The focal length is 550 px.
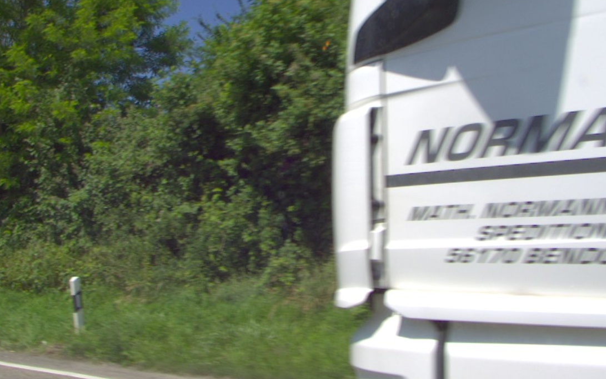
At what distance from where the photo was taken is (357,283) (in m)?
8.74

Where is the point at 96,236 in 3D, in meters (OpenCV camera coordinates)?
(-4.83, 1.04, 12.31)

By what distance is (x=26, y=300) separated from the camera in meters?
10.5

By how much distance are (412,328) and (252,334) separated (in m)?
2.14

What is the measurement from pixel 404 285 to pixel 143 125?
762 centimetres

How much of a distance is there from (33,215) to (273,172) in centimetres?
765

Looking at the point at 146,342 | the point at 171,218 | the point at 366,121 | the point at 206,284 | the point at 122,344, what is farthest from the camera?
the point at 171,218

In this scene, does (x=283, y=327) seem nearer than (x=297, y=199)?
Yes

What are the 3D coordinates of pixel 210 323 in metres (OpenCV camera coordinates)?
(-1.38, 1.93, 8.00)

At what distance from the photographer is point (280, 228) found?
33.3 ft

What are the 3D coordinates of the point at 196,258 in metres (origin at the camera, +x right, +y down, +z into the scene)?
(-2.02, 1.25, 10.08)

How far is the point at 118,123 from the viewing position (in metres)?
14.0

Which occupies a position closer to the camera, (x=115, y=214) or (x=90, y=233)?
(x=115, y=214)

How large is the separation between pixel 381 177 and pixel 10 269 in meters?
8.33

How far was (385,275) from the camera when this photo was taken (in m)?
8.50

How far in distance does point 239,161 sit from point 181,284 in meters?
2.61

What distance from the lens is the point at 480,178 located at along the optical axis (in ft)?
4.77

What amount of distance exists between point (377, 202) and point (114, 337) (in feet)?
15.1

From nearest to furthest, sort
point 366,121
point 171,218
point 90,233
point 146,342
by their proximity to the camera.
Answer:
point 146,342 → point 366,121 → point 171,218 → point 90,233

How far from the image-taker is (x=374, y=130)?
9.11 meters

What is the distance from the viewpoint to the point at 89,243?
11718mm

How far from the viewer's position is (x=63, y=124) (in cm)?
1415

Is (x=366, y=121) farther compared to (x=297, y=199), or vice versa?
(x=297, y=199)
